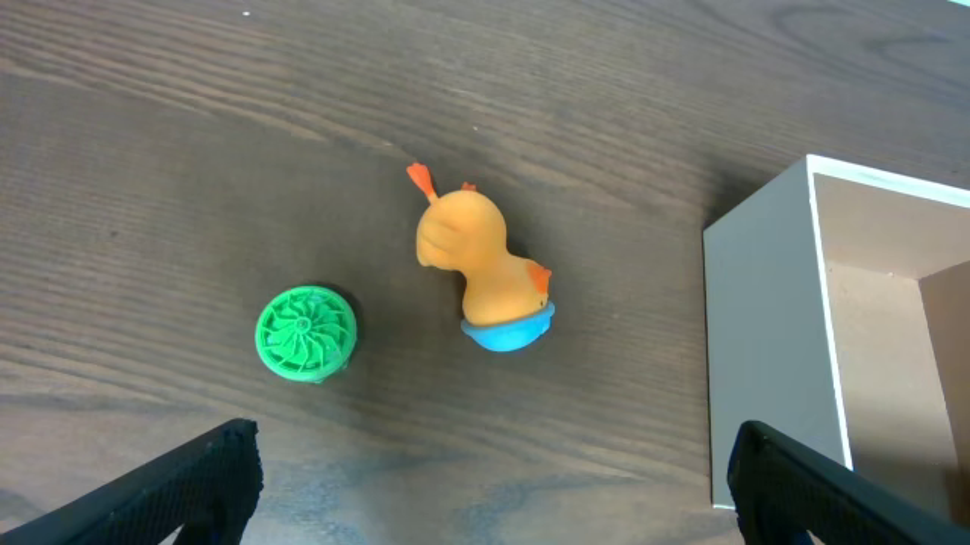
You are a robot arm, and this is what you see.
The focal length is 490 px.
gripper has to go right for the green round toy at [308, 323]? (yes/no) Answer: No
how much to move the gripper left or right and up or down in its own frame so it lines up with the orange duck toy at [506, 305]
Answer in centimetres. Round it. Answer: Right: 1 cm; down: 6 cm
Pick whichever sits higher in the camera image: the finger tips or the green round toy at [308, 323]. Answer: The green round toy at [308, 323]
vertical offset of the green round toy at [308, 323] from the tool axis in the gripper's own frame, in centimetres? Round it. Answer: Down: 7 cm
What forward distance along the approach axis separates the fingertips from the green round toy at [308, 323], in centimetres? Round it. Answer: 15 cm
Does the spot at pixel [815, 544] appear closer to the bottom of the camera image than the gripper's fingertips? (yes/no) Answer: Yes
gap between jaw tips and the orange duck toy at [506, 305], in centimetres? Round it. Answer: 17 cm
